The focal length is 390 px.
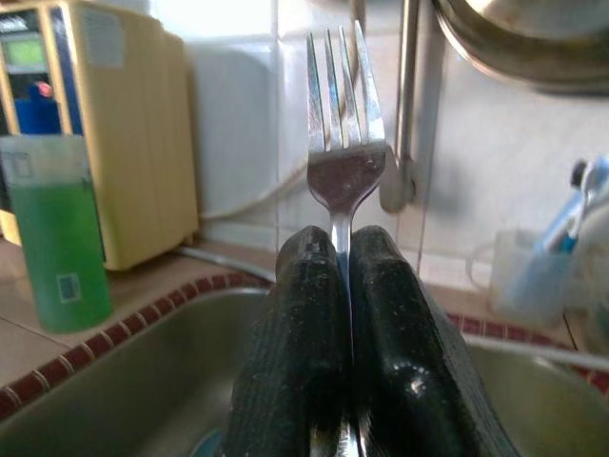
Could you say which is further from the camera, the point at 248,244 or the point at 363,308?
the point at 248,244

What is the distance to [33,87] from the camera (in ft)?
1.27

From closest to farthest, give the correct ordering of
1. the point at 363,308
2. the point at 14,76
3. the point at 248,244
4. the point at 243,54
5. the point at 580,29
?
the point at 363,308
the point at 580,29
the point at 14,76
the point at 243,54
the point at 248,244

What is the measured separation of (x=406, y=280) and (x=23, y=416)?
326 millimetres

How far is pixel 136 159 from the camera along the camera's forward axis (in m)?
0.42

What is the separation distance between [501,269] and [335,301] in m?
0.35

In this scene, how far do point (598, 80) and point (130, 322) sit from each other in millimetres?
461

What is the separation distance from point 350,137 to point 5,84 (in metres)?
0.45

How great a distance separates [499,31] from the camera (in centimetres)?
31.1

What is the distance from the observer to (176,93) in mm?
473

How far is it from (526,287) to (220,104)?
0.42 metres

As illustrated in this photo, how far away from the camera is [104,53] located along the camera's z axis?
368mm

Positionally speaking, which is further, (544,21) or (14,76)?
(14,76)

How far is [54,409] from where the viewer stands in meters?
0.29

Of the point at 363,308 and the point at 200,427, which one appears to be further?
the point at 200,427

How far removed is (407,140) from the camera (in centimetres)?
39.4

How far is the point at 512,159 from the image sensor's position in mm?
384

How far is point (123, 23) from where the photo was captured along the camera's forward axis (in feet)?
1.25

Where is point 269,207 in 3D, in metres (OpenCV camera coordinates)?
(-0.048, -0.019, 0.519)

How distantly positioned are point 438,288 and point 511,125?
19.1 centimetres

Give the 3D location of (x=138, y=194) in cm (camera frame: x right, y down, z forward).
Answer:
(-18.8, -3.0, 42.9)

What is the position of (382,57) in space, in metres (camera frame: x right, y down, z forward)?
(0.084, -0.178, 0.414)

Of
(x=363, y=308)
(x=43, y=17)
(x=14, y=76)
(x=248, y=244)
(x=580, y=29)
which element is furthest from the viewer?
(x=248, y=244)
